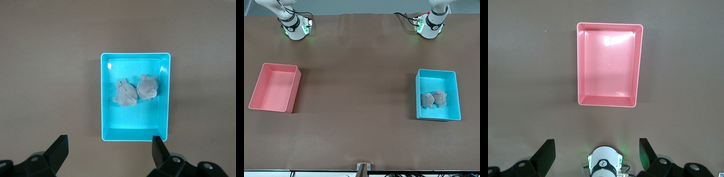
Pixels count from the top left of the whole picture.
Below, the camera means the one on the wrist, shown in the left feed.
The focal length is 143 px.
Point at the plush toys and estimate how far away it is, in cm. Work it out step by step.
Pixel: (124, 93)
Endpoints: (123, 106), (128, 83)
Size in the image = sqrt((128 - 123)^2 + (106 - 83)^2) = 24 px
Physical size: about 9.3 cm
Depth = focal length * physical size / size in the image = 143 * 9.3 / 24 = 55.4 cm
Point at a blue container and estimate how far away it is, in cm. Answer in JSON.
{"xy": [133, 121], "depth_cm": 62.7}
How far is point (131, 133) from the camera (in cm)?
58.6
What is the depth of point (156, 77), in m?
0.588
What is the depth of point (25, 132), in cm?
64.1
